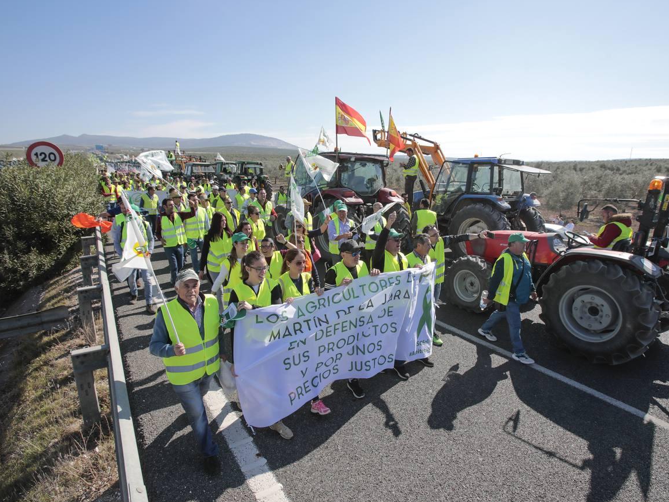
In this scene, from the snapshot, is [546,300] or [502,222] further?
[502,222]

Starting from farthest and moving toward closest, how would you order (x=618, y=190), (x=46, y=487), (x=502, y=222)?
(x=618, y=190) > (x=502, y=222) > (x=46, y=487)

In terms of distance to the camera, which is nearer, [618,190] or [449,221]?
[449,221]

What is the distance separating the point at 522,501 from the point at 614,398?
2062 millimetres

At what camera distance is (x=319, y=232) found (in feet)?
24.2

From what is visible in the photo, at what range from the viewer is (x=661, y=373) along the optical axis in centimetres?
437

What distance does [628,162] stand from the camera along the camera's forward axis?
45.5m

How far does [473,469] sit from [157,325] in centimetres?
295

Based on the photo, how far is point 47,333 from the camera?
255 inches

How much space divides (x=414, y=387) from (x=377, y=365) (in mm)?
515

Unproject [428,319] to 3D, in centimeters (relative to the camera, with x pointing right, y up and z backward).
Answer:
(124, -89, -472)

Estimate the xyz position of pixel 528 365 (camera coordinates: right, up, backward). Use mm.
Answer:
(2551, -1505, -4643)

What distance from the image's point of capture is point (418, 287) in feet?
15.1

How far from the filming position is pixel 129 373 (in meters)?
4.64

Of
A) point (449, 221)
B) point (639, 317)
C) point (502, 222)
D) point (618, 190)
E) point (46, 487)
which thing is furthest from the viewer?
point (618, 190)

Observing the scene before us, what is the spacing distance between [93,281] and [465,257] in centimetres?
765

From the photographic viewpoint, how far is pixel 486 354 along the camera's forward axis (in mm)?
4929

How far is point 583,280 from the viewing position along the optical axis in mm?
4486

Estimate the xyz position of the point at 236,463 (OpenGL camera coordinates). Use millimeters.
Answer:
(-853, -1873, -3255)

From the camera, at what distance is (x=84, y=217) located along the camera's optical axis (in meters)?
5.22

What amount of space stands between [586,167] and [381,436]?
4459cm

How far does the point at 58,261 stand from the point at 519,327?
11.2 m

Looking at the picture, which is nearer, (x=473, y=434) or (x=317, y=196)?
(x=473, y=434)
